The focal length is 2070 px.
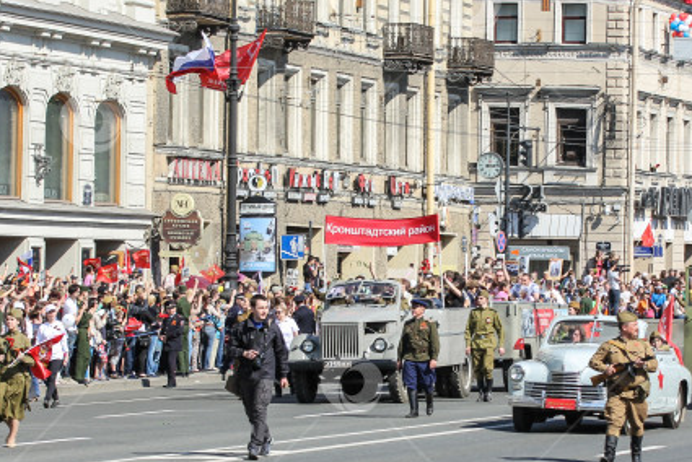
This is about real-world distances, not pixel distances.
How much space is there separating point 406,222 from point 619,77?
34811 millimetres

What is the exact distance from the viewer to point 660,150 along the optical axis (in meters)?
78.6

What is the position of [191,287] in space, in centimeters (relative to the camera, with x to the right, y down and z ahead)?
(-312, 114, 4212)

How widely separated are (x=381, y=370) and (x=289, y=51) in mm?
22959

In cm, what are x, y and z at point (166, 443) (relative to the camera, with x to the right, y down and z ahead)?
(-207, 246, 2406)

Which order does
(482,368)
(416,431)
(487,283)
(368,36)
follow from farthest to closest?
(368,36) → (487,283) → (482,368) → (416,431)

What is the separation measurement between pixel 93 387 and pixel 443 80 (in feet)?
105

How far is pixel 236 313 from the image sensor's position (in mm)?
34225

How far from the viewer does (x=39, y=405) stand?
30551 millimetres

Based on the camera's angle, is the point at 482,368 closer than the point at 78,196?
Yes

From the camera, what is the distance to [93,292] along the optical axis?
35856 mm

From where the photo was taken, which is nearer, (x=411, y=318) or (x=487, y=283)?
(x=411, y=318)

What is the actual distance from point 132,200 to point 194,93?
469 cm

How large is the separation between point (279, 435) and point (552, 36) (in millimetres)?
52124

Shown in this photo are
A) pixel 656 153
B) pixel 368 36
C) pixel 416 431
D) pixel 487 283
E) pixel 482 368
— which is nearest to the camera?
pixel 416 431

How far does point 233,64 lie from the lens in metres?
38.9

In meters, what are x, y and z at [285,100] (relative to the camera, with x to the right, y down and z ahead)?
(-1.60, -3.48, 55.43)

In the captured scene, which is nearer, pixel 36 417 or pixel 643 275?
pixel 36 417

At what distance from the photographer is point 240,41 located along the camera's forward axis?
2092 inches

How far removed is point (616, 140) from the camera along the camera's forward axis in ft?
248

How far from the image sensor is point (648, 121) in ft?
255

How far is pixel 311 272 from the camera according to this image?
151ft

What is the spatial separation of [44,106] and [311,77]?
13274 millimetres
